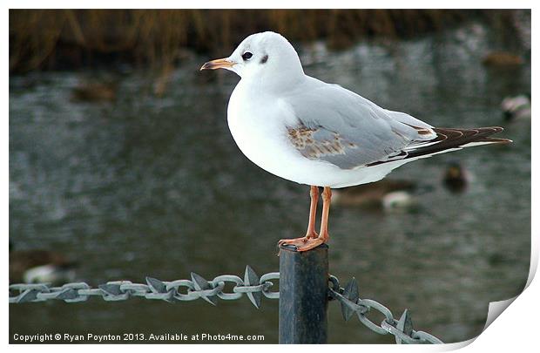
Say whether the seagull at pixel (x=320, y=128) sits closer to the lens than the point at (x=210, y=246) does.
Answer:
Yes.
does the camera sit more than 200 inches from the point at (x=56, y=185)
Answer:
No.
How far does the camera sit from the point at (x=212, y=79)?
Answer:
Approx. 202 centimeters.
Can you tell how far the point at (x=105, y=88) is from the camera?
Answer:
Approx. 199 centimeters.
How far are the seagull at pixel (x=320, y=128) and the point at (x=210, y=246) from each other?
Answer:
Approx. 69 centimeters.
